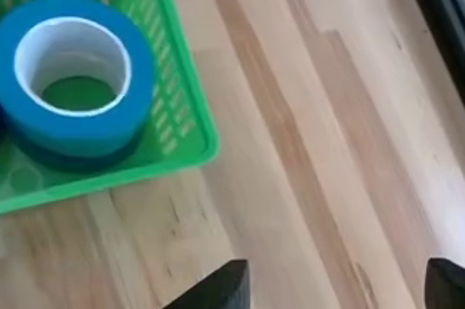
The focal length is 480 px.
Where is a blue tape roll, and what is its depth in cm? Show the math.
Pixel: (64, 37)
Edge pixels: (6, 114), (148, 47)
Apparent size = sqrt((148 - 6)^2 + (114 - 47)^2) = 157 px
Actual size ≈ 5.9 cm
Distance from the camera = focal length * actual size / apparent size = 480 * 5.9 / 157 = 18.0 cm
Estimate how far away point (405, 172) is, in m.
0.292
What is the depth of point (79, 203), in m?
0.223
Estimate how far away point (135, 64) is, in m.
0.192
